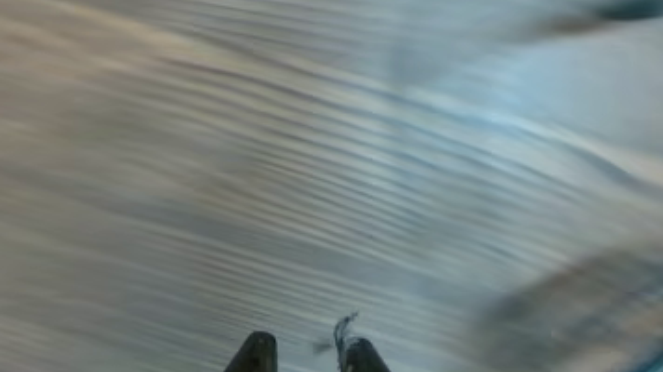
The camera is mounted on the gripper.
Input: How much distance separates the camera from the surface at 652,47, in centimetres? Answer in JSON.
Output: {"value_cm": 25}
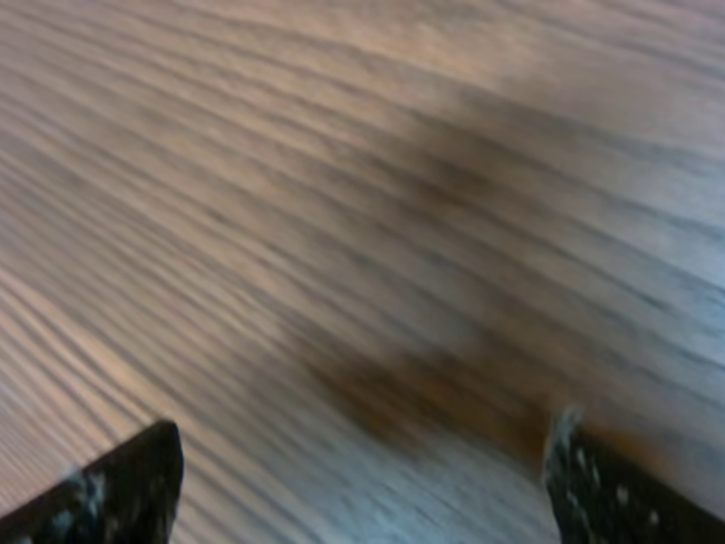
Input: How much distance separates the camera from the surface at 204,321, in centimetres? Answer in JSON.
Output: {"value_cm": 13}
